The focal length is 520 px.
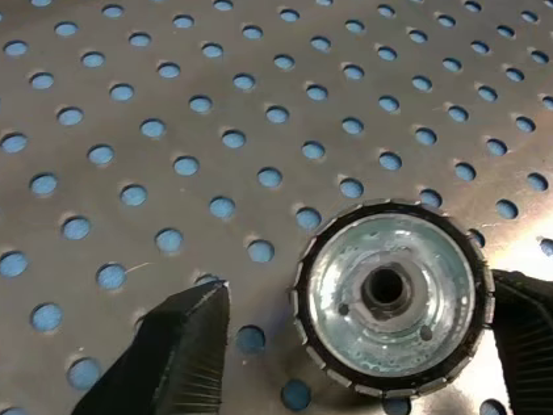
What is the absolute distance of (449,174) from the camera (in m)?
0.164

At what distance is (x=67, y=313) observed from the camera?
13.3 cm

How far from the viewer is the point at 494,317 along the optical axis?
0.316 ft

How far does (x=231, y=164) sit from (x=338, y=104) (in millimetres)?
44

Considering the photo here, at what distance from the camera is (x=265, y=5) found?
0.657 feet

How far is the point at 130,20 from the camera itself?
0.190 meters

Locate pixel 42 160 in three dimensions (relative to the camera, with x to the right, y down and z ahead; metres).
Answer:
(-0.068, -0.014, 0.156)

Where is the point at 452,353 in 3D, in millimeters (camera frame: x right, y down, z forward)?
(34, 28, 97)

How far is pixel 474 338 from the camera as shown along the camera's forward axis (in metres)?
0.097

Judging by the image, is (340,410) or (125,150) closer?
(340,410)

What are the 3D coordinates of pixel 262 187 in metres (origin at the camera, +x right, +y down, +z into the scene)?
(-0.004, -0.006, 0.158)

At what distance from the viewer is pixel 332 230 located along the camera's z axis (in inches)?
4.29

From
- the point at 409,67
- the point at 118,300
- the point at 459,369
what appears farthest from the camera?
the point at 409,67

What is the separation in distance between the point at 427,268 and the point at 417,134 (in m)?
0.082

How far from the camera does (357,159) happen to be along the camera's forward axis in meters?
0.165

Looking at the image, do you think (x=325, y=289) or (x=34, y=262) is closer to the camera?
(x=325, y=289)

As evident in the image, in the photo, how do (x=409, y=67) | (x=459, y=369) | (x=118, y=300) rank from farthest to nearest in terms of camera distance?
(x=409, y=67), (x=118, y=300), (x=459, y=369)

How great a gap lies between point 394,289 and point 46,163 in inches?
4.28

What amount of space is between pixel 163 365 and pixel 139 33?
14.7 cm

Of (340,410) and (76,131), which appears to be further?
(76,131)

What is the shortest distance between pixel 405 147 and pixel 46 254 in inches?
4.41

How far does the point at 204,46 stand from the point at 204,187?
60mm

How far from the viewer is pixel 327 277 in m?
0.106
